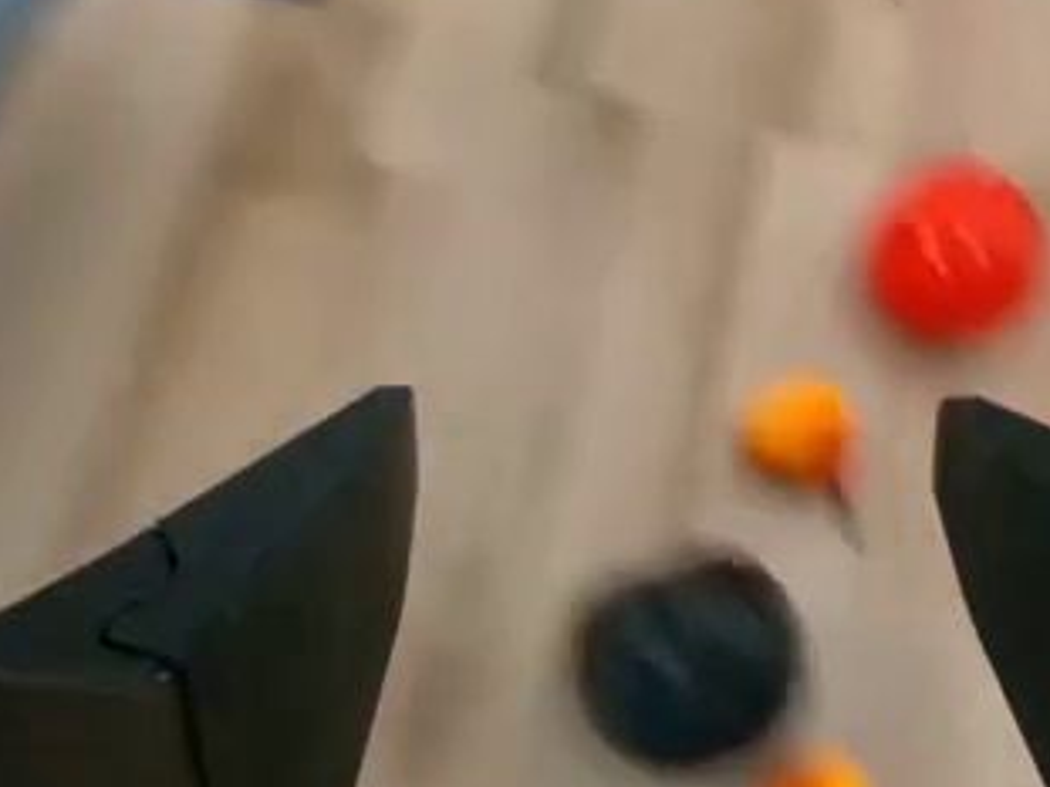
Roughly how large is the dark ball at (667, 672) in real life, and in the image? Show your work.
True span ≈ 5.4 cm
Endpoints: (584, 704), (796, 625)
Apparent span = √((796 - 584)² + (704 - 625)²) = 226 px
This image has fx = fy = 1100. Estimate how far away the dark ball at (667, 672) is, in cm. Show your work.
Depth = focal length · true span / apparent span = 1100 · 5.4 / 226 = 26.3 cm
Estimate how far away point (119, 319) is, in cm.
33.3
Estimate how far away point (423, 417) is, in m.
0.325
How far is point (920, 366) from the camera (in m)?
0.341
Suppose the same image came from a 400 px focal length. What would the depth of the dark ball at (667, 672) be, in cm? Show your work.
Depth = focal length · true span / apparent span = 400 · 5.4 / 226 = 9.6 cm
